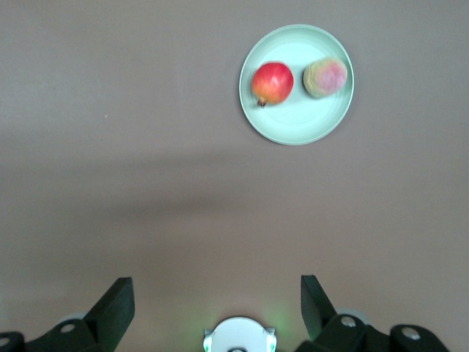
1. How broad is the red pomegranate-like fruit at (272,81) in centimeters? Answer in JSON.
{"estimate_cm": 7.5}
2. How broad is the green plate at (303,119) in centimeters? Answer in JSON.
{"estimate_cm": 22.7}
3. How much distance separates the camera from the red pomegranate-like fruit at (272,81) in centimeters? Answer in JSON.
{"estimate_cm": 50.0}
